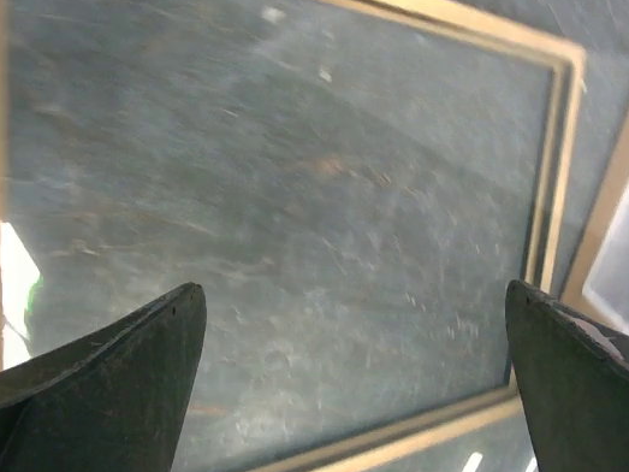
quick q: the spot at pixel 432,383 under 19 cm from the cam? (Y/N) Answer: N
the depth at the spot at pixel 73,27? Answer: 24.8 cm
Is the spot at pixel 152,371 farther from the camera than the spot at pixel 84,241? (Y/N) Answer: N
